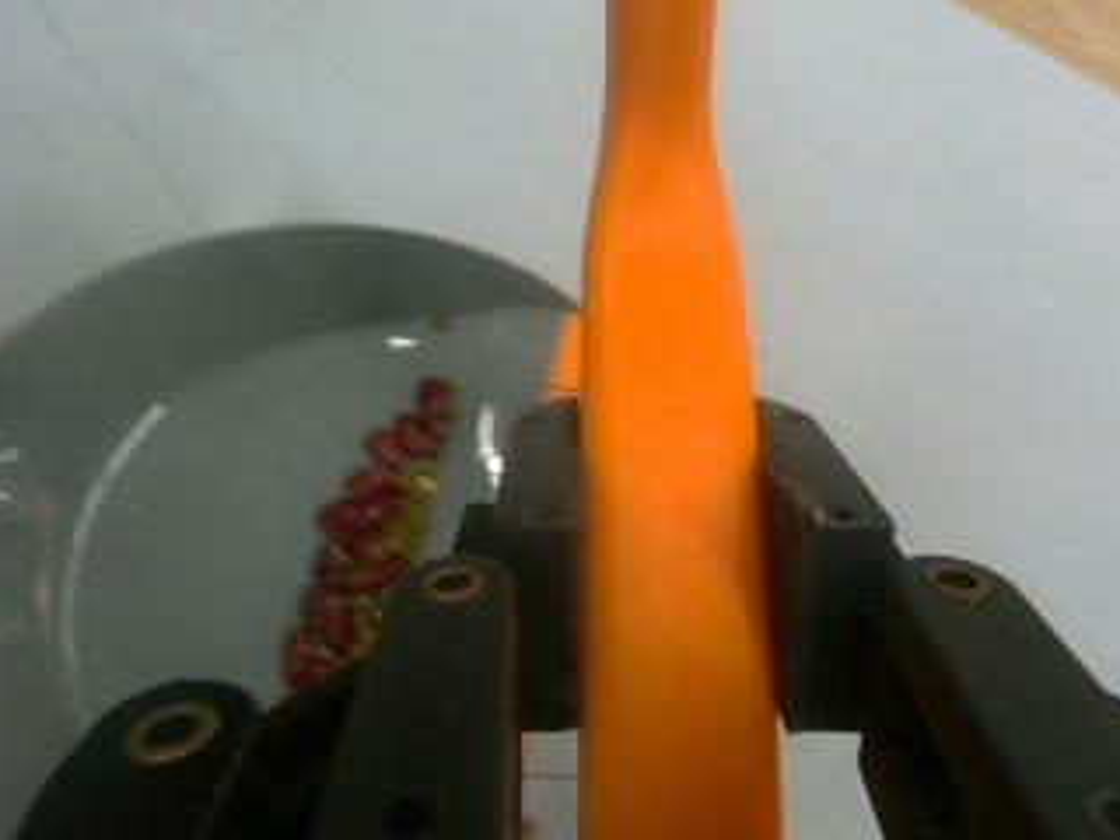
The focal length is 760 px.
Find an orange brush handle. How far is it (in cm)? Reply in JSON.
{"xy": [677, 649], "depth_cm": 8.2}
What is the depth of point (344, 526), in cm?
19.8
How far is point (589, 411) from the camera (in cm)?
9.5
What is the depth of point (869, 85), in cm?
29.0
